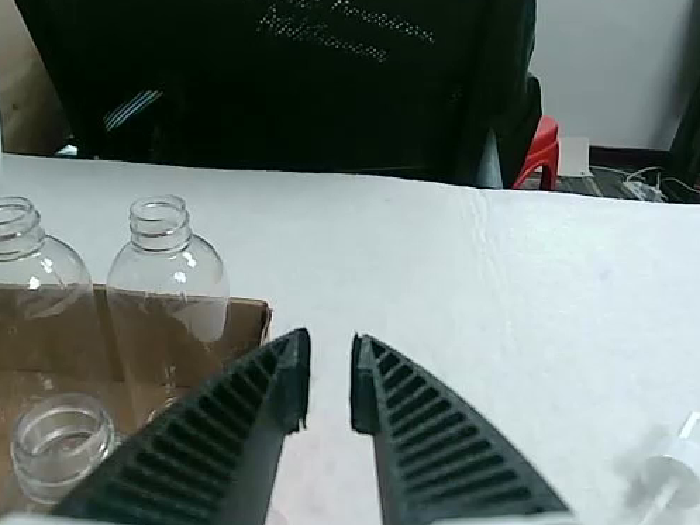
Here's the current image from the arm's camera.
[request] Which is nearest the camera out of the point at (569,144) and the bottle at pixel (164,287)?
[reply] bottle at pixel (164,287)
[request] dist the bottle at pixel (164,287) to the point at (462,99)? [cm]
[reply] 46.3
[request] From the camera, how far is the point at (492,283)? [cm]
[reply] 38.3
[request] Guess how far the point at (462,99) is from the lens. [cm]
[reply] 60.9
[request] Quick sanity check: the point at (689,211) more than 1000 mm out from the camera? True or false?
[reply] False.
